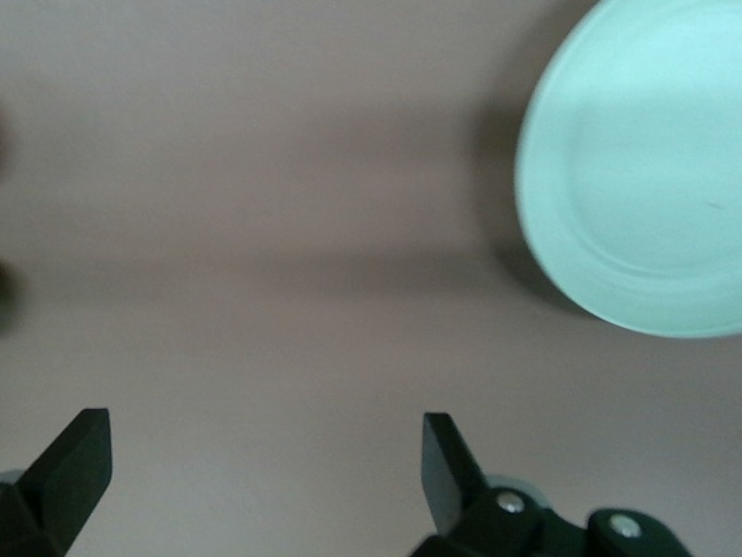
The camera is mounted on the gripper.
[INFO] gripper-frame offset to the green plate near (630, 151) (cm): right by 20 / up by 9 / forward by 15
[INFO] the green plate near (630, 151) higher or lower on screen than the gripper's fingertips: higher
